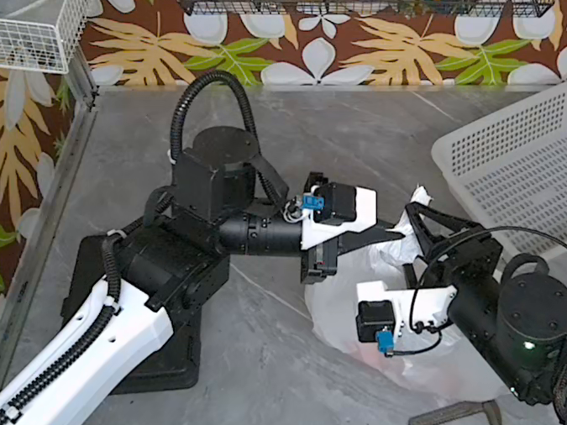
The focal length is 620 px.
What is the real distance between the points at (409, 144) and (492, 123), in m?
0.17
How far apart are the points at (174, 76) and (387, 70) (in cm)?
43.4
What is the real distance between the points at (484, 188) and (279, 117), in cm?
41.1
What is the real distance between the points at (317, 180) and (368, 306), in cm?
12.9
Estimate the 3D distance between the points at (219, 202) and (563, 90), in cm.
76.5
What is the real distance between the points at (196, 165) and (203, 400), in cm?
48.6
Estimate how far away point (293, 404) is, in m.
0.85
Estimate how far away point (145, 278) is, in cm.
50.5
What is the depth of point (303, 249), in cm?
58.3
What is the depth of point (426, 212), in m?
0.62
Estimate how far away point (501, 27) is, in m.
1.15
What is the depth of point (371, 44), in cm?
118.9
